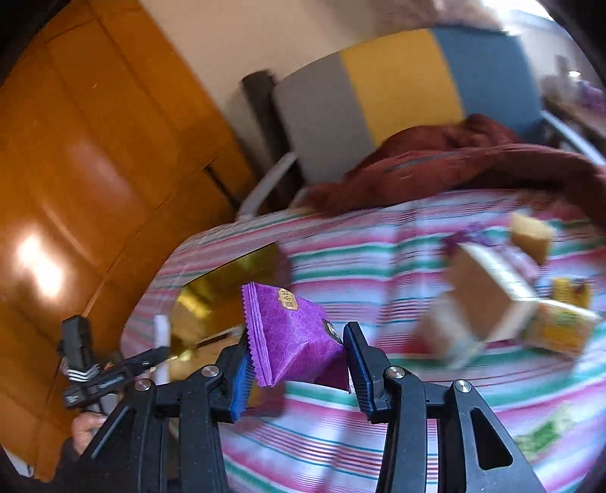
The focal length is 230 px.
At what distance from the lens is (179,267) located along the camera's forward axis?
711 mm

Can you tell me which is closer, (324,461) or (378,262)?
(324,461)

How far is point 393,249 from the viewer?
13.34 inches

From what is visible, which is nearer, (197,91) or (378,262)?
(378,262)

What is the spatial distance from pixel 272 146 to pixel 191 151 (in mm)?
449

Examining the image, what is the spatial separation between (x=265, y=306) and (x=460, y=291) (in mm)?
197

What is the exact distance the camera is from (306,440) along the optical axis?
0.206 metres

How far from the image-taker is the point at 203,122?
43.10 inches

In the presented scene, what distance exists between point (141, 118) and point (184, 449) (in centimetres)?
132.2

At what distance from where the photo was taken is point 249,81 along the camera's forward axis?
0.877 meters

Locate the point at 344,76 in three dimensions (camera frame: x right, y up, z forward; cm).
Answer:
(16.2, 72.1, 65.9)

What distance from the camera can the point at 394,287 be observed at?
0.292m

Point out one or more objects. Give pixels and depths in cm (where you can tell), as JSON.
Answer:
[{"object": "yellow sponge", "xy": [530, 237]}, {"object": "purple snack pouch", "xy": [292, 334], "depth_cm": 9.8}, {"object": "cardboard box", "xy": [489, 292], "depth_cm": 15.7}]

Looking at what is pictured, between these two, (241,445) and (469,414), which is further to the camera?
(241,445)

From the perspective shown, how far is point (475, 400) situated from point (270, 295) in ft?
0.336

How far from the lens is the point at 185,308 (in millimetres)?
397

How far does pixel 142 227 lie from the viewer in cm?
86.5

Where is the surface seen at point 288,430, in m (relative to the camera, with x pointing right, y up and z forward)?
(-0.017, -0.191, 0.222)
